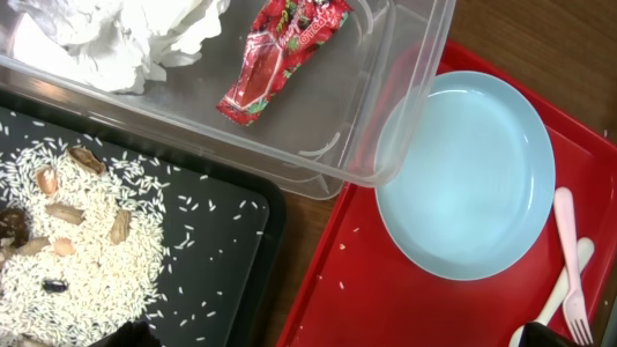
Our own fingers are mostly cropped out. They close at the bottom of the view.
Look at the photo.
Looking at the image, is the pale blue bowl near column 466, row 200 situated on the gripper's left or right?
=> right
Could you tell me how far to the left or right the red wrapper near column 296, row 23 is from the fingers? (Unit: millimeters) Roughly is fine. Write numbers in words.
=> thirty-three millimetres to the left
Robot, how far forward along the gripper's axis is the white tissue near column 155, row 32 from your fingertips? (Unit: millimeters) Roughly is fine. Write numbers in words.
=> two hundred six millimetres
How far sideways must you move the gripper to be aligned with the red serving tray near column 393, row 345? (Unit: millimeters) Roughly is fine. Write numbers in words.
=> forty-nine millimetres to the right
